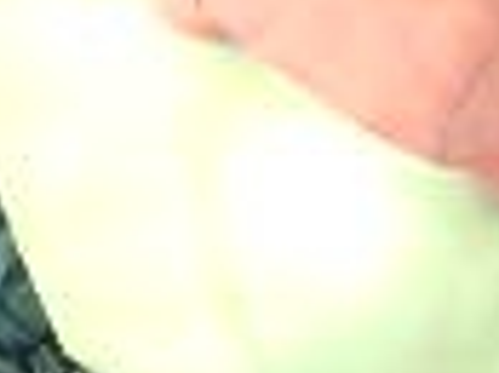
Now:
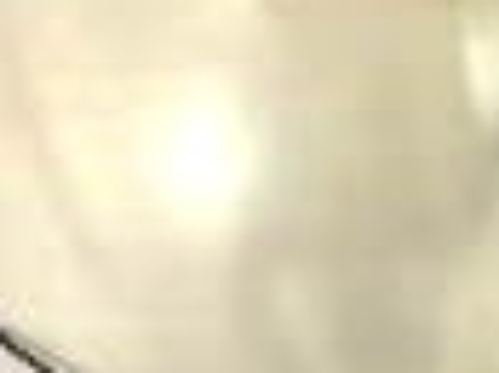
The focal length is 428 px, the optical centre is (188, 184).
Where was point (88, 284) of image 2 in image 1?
[117, 327]
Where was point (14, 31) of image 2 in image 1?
[46, 173]
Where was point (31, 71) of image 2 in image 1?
[59, 197]
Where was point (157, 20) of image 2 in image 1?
[111, 161]
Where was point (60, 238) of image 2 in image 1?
[96, 298]
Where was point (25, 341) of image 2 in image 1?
[94, 371]
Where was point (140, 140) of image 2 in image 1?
[121, 234]
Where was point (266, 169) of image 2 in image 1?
[189, 246]
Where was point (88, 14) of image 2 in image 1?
[78, 161]
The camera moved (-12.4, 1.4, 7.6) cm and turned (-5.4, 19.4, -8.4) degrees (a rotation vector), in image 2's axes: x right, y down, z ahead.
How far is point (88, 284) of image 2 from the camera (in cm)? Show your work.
In image 1: (117, 327)
Lens distortion: too large to triangulate
Estimated depth ≈ 22.2 cm
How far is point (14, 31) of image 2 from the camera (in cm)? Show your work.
In image 1: (46, 173)
Lens distortion: too large to triangulate
Estimated depth ≈ 19.3 cm
